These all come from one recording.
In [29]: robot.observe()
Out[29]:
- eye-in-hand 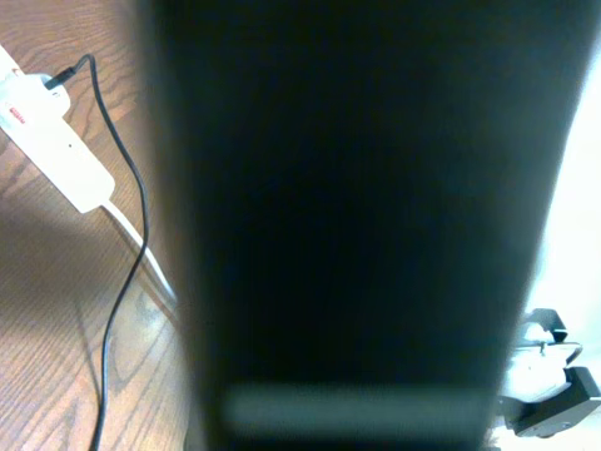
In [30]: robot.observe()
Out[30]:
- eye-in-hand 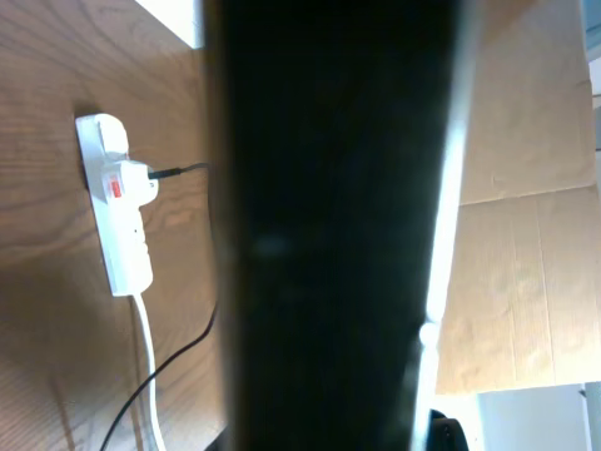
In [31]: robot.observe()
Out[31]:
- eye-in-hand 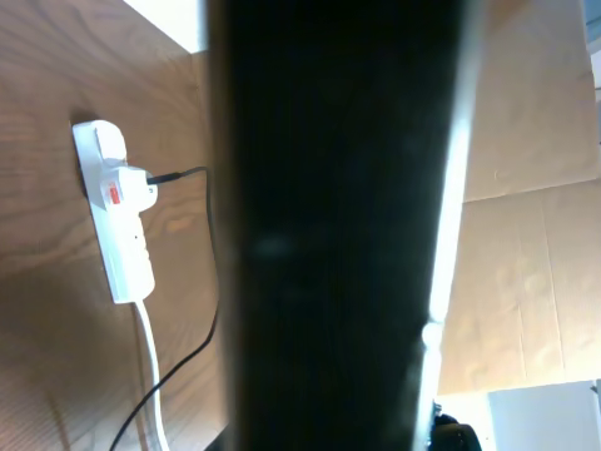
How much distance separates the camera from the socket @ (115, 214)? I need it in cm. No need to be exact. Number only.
45

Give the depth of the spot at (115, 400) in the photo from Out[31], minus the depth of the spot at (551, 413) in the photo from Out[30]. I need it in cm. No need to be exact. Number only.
-283

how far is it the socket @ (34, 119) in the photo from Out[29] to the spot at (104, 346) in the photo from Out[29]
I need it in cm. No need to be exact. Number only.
25

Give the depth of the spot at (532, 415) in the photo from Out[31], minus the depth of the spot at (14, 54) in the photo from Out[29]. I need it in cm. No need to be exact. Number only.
279

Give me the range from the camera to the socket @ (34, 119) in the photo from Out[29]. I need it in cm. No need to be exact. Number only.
42

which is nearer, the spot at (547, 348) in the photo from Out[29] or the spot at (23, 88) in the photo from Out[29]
spot at (547, 348) in the photo from Out[29]

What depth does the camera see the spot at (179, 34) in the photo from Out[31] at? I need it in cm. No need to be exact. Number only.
76

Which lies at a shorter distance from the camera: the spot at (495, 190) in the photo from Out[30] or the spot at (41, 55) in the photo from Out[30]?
spot at (41, 55) in the photo from Out[30]

